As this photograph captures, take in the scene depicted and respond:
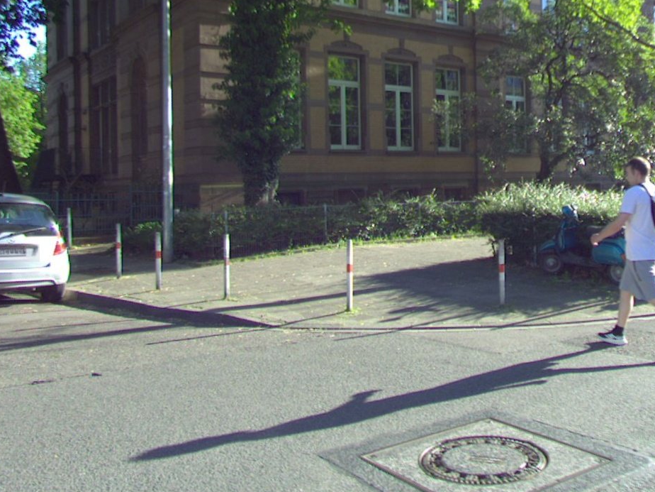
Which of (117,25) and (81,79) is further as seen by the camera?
(81,79)

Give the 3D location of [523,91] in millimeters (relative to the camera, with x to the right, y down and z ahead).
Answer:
(7757, -5944, 26969)

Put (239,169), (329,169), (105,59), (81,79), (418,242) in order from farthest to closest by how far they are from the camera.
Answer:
(81,79)
(105,59)
(329,169)
(239,169)
(418,242)

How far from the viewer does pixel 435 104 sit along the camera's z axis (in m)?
22.8

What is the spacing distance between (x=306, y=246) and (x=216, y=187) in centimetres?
654

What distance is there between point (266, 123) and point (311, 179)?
5.57 meters

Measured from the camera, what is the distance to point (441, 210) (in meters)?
16.7

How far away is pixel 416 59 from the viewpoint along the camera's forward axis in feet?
78.3

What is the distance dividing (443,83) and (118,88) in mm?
11310

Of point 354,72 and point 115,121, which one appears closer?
point 354,72

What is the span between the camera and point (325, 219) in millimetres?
14887

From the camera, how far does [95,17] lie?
29.9 m

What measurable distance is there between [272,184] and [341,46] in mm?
7108

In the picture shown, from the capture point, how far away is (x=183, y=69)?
67.7 feet

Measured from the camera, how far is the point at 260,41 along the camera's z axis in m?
16.4

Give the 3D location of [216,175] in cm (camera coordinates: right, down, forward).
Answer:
(-304, -192, 2032)

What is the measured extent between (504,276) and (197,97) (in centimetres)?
1225

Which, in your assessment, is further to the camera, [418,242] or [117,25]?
[117,25]

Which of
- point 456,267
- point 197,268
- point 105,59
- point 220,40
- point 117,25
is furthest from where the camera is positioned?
point 105,59

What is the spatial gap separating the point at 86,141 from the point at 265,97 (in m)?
16.1

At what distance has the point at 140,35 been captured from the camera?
23.1m

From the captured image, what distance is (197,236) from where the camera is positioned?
1396 centimetres

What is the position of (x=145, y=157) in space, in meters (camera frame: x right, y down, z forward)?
(-5.67, -2.76, 23.32)
